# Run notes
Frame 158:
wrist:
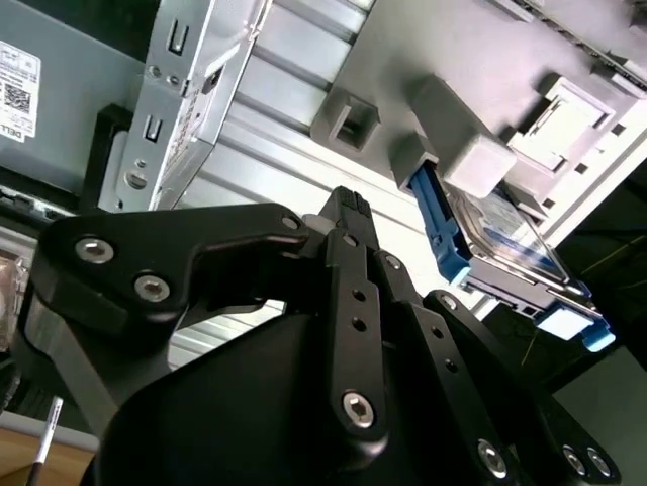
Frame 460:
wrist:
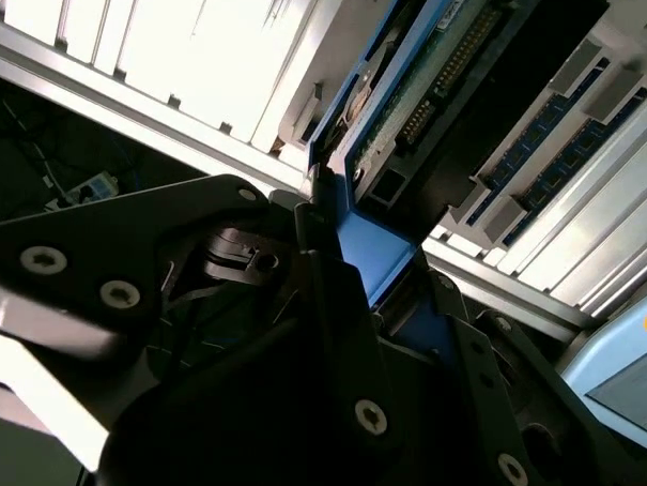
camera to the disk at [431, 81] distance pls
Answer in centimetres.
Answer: About 11.4 cm.
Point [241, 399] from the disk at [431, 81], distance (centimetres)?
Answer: About 9.4 cm.
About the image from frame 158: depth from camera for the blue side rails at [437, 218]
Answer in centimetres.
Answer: About 25.5 cm.
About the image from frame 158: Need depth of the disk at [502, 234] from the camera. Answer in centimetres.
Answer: About 25.9 cm.
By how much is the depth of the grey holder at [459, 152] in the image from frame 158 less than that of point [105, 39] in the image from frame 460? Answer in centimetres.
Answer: 8.2 cm.
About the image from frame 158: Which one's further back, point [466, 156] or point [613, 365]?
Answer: Point [613, 365].
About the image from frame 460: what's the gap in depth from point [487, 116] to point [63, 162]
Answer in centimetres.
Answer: About 107.1 cm.
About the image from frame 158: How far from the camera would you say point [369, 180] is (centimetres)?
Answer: About 36.3 cm.
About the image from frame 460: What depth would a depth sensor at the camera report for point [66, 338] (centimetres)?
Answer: About 6.3 cm.
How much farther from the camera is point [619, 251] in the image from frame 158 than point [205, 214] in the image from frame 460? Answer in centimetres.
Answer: 128.4 cm.
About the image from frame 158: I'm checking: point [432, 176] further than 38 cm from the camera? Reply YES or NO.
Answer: NO.
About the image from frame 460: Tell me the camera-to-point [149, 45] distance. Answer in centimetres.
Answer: About 28.1 cm.
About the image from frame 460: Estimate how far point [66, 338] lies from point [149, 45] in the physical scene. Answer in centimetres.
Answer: About 27.4 cm.
